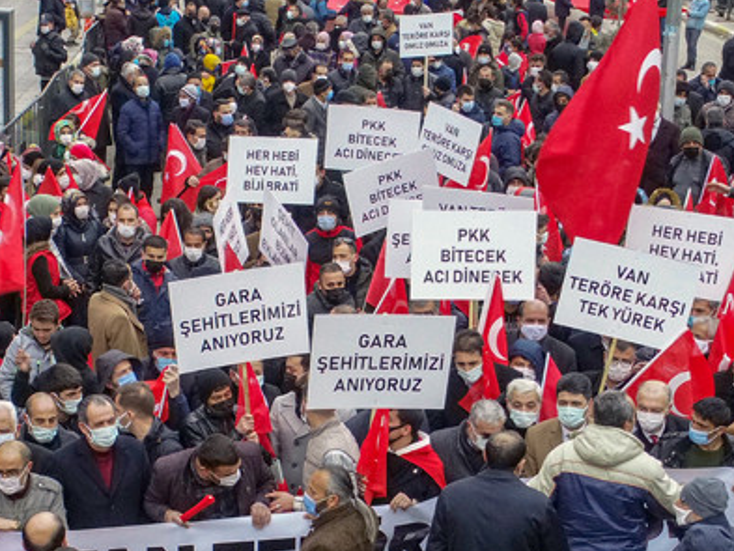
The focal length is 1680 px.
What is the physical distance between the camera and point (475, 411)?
8003 millimetres

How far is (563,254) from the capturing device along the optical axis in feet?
41.2

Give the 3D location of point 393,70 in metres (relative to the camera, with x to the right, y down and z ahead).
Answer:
(0.29, -2.31, 18.88)

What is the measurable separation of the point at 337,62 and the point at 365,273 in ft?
27.6

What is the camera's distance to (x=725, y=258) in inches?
411

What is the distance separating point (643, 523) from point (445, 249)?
2873mm

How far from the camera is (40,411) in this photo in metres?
8.20

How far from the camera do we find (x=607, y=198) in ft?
36.9

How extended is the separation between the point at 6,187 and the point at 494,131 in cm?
515

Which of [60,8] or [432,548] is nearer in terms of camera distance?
[432,548]

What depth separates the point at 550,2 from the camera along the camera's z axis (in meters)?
33.2

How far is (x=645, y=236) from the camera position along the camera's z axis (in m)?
10.8

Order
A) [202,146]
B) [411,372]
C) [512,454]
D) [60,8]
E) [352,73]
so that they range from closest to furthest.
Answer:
1. [512,454]
2. [411,372]
3. [202,146]
4. [352,73]
5. [60,8]

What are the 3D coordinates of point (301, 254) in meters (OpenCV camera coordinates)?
(-0.44, -0.14, 11.21)

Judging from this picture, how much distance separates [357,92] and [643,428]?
871 centimetres

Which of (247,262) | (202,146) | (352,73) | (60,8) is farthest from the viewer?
(60,8)

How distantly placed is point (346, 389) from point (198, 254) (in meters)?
3.72

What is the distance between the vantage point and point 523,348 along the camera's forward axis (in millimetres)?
9771

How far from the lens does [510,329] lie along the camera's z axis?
10421mm

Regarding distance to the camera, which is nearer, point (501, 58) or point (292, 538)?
point (292, 538)

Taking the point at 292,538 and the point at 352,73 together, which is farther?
the point at 352,73

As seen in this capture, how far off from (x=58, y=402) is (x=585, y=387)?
2.73 metres

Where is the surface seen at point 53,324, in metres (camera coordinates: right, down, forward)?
(-1.82, 0.28, 9.71)
